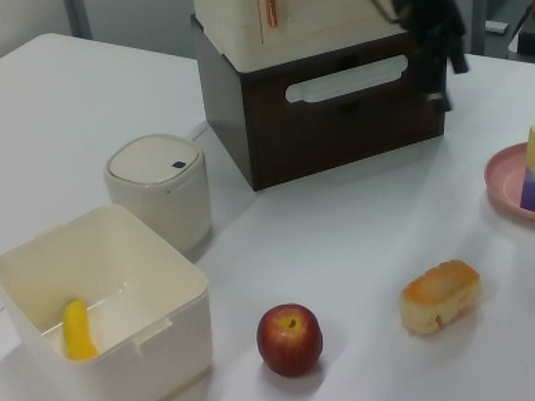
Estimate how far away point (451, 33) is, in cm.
108.7
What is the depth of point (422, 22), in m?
1.032
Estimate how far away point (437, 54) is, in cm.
106.0
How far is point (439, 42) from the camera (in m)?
1.056
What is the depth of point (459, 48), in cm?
112.9
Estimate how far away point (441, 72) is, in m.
1.052
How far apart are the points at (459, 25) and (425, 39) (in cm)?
10.5
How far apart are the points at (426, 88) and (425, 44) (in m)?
0.055
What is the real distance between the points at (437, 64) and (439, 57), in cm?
1.5
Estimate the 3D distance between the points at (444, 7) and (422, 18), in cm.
3.0
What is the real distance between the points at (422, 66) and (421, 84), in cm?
2.4
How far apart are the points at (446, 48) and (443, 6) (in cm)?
6.0
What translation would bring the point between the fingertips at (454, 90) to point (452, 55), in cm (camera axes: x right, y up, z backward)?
0.2, 4.8, -2.1
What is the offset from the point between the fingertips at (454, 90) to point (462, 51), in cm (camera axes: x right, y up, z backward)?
1.3, 5.2, -1.1
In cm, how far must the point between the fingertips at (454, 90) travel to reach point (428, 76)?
7.1
